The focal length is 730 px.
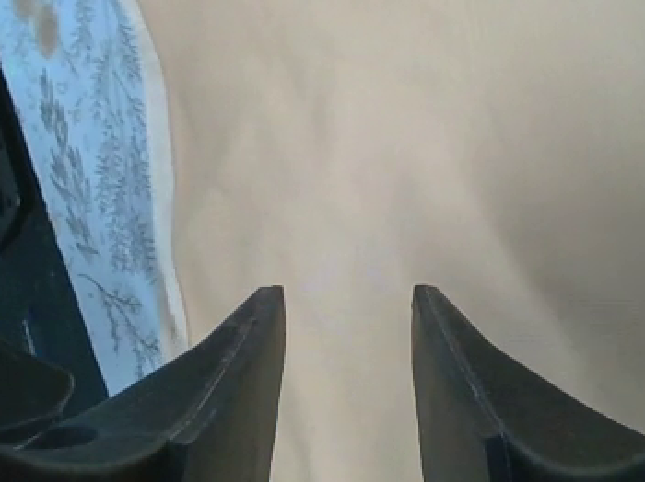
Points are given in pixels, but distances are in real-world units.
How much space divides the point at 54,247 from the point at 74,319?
0.145 ft

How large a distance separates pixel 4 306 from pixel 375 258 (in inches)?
12.92

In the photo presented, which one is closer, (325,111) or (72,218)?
(325,111)

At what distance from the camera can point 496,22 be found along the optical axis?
0.179 m

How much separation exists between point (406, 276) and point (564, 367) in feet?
0.173

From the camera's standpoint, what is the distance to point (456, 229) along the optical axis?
0.193 metres

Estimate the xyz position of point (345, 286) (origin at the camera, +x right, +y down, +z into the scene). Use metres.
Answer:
(0.007, 0.014, 0.228)

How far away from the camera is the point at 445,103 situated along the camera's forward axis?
7.56 inches

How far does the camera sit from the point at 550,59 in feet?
0.554

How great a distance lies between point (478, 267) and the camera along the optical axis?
0.190 meters

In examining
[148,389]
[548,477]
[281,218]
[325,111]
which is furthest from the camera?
[281,218]

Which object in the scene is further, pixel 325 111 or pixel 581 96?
pixel 325 111

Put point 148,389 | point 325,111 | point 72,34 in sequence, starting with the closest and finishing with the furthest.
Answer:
point 148,389, point 325,111, point 72,34

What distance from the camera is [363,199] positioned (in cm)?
21.7

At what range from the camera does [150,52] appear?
30.2cm

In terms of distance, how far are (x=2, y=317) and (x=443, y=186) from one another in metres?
0.364

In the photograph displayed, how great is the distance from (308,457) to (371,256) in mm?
78

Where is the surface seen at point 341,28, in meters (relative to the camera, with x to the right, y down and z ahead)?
(0.006, -0.065, 0.218)

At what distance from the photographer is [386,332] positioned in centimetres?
21.7

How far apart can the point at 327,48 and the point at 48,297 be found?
25.9 centimetres

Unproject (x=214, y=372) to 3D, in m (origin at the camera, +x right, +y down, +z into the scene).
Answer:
(-0.014, 0.017, 0.097)

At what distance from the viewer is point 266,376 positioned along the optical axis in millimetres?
118
